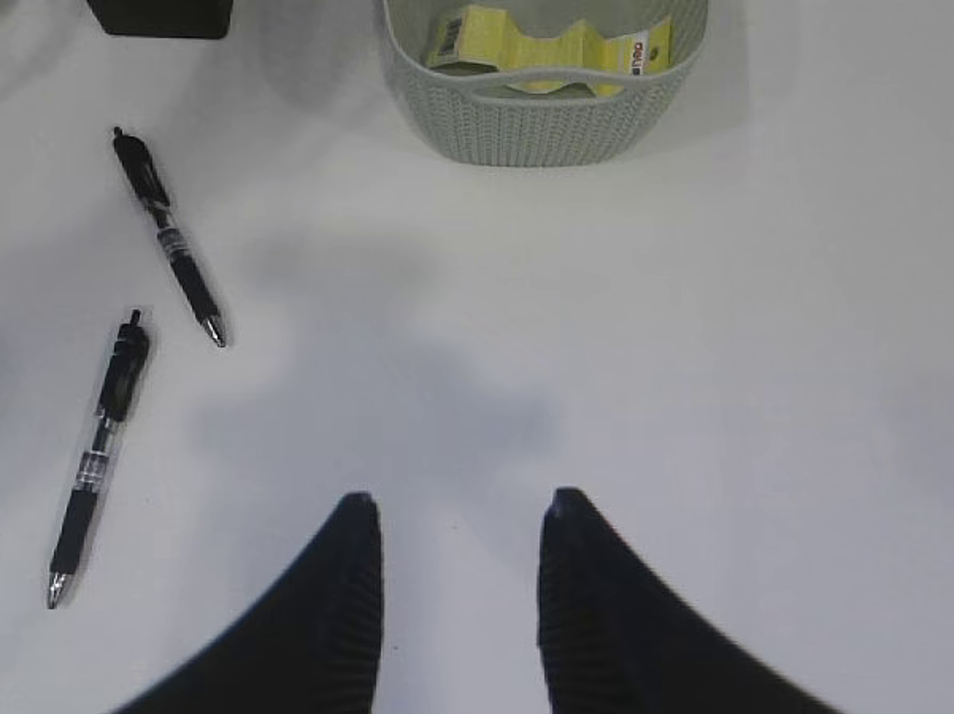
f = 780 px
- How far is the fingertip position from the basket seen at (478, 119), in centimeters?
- About 29 cm from the basket seen at (478, 119).
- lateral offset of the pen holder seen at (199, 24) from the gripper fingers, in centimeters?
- Close to 14 cm to the left.
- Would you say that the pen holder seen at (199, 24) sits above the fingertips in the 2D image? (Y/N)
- Y.
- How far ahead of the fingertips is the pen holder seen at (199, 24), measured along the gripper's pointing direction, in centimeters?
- About 40 cm along the axis.
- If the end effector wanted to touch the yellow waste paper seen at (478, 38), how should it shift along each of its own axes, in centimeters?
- Shift 2 cm to the right, 5 cm up and 37 cm forward.
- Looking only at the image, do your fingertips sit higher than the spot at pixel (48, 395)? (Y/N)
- N.
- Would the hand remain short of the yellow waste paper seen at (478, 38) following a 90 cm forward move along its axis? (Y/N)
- N.
